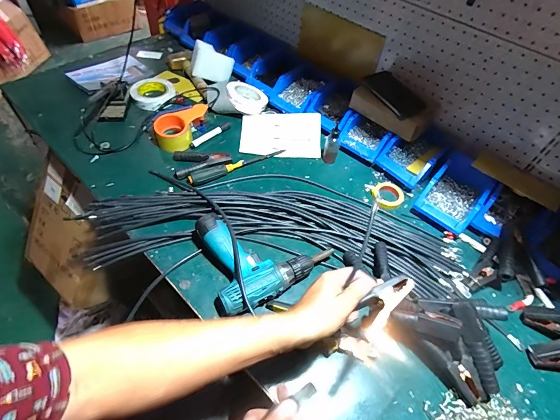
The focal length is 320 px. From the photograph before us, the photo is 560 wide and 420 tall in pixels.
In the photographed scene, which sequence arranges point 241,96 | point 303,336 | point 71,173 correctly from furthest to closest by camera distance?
point 241,96, point 71,173, point 303,336

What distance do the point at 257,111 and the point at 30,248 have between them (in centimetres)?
78.3

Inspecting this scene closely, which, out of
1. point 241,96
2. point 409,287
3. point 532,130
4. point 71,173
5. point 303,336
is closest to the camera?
point 303,336

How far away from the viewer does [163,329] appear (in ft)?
1.19

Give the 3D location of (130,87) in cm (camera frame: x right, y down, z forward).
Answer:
(-41.6, -34.1, 88.8)

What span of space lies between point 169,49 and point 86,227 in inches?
26.92

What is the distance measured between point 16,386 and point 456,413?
1.859ft

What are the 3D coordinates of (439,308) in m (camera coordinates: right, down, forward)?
(0.275, 0.169, 0.549)

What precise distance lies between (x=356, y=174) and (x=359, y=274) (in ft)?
1.30

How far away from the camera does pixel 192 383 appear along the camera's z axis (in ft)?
1.16

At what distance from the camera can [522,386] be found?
535 mm

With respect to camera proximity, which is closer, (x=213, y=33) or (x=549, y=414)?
(x=549, y=414)

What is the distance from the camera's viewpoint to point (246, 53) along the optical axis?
103.0 cm

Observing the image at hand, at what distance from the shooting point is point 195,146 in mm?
816

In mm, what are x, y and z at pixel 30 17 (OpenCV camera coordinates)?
(-1382, -1066, 1761)

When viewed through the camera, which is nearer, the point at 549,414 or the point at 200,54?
the point at 549,414

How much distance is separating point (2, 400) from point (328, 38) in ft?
3.99

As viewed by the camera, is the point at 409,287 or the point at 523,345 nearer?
the point at 409,287

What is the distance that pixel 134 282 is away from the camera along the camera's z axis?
0.88m

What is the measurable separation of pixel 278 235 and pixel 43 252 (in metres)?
0.73

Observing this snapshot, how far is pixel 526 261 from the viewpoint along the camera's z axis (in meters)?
0.62

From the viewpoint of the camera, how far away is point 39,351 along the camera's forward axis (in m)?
0.28

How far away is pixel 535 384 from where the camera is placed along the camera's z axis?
21.15 inches
